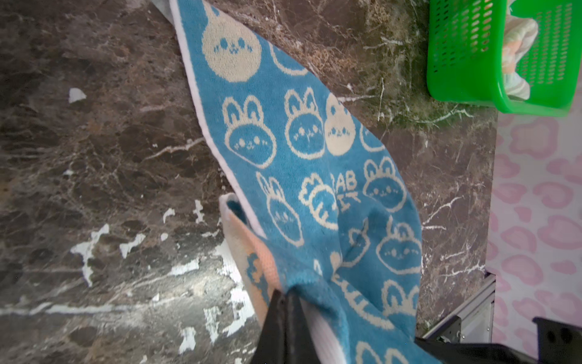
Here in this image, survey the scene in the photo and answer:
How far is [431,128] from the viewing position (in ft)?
1.15

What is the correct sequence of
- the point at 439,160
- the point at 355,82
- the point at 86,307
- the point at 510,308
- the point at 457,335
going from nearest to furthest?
the point at 86,307 → the point at 355,82 → the point at 439,160 → the point at 457,335 → the point at 510,308

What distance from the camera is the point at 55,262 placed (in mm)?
147

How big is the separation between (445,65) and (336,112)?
197 millimetres

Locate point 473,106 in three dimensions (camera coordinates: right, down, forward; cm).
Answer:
(38.7, -14.3, 41.3)

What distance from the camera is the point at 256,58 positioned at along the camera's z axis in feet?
0.62

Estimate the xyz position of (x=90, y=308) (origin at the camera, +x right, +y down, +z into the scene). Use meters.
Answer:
(-0.150, 0.093, 0.159)

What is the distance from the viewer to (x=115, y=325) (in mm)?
168

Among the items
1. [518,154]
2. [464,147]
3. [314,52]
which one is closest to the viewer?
[314,52]

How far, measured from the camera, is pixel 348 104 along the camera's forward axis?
0.852 ft

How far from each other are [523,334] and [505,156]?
443 millimetres

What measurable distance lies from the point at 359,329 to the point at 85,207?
8.65 inches

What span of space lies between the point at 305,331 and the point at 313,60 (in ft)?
0.79

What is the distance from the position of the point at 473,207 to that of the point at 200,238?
0.57 metres

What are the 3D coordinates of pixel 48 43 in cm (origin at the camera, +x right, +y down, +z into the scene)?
(-15.6, -8.6, 13.5)

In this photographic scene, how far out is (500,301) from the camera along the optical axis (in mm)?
571

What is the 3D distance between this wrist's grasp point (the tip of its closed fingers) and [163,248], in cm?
13.4

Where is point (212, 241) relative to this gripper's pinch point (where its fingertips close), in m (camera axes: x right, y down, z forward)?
(-0.067, 0.004, 0.104)

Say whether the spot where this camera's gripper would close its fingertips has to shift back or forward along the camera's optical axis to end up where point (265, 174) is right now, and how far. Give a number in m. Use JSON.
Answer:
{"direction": "forward", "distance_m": 0.102}

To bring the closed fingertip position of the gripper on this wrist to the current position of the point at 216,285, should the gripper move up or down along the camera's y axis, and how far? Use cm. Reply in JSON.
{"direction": "down", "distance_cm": 4.6}

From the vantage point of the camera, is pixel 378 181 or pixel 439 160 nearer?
pixel 378 181

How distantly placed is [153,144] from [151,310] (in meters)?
0.13

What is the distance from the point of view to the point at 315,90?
0.721 feet

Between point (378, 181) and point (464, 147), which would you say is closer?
point (378, 181)

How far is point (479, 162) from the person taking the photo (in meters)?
0.45

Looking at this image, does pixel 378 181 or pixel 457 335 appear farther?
pixel 457 335

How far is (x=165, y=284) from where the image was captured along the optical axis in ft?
0.60
